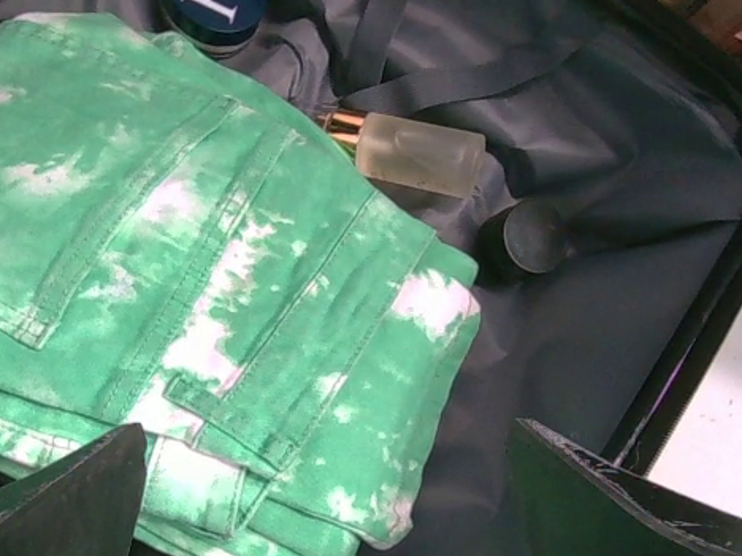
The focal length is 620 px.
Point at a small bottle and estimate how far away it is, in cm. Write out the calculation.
Location: (397, 149)
Opposite edges: (335, 139), (479, 167)
Apparent span = √((479 - 335)² + (167 - 139)²) = 147 px
Actual span ≈ 8.5 cm
Depth = focal length × actual span / apparent span = 620 × 8.5 / 147 = 35.9 cm
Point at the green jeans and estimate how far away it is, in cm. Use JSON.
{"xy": [103, 235], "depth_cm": 27.3}
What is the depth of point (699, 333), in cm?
28.0
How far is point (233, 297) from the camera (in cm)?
28.5
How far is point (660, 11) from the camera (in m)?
0.319
